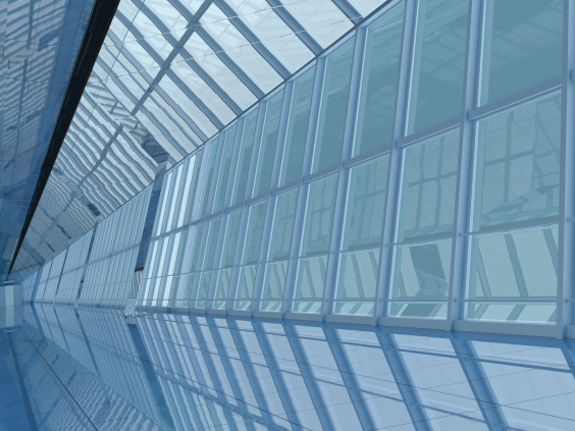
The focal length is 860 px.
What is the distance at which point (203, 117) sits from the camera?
1982 centimetres

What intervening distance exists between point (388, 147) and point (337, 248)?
2.16m

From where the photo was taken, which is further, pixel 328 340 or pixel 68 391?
pixel 328 340

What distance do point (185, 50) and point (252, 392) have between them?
20.2ft

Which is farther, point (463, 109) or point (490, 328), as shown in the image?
point (463, 109)

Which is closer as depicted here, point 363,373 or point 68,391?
point 363,373

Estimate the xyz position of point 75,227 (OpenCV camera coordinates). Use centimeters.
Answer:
(-1190, 58, 5036)

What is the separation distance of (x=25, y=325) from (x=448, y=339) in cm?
2196

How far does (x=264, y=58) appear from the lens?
1454cm

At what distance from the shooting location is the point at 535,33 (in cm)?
4398

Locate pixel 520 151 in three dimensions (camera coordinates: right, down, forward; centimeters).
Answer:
(1069, -298, 4073)

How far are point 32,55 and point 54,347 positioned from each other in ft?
20.5

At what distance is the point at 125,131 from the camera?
59.6 feet

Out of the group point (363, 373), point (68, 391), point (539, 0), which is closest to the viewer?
point (363, 373)

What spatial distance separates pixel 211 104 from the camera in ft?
59.3

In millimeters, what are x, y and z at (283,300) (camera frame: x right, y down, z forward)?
(-69, 1329, 15505)

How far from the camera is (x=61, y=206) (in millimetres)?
32195

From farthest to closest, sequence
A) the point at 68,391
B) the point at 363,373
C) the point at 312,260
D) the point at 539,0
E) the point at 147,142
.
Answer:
the point at 539,0, the point at 312,260, the point at 147,142, the point at 68,391, the point at 363,373

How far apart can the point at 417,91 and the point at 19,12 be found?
30544 mm

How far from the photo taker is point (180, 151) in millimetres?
25852

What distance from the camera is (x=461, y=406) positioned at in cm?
533

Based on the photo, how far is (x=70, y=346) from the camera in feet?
49.3

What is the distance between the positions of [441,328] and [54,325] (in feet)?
57.6
